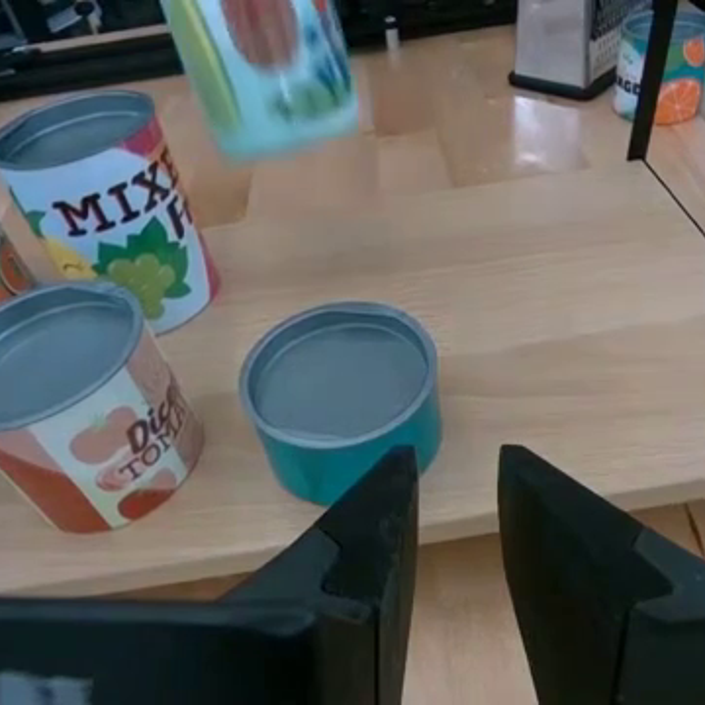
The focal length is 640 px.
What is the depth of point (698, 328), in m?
0.247
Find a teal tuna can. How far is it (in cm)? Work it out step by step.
Pixel: (341, 398)
Edges: (257, 430), (437, 363)
Size in pixels = sqrt((437 - 257)**2 + (430 - 363)**2) = 192 px
Real size ~ 6.0 cm
Depth = focal length * real size / size in pixels = 640 * 6.0 / 192 = 20.0 cm
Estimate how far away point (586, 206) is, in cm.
31.4
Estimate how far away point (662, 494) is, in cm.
20.1
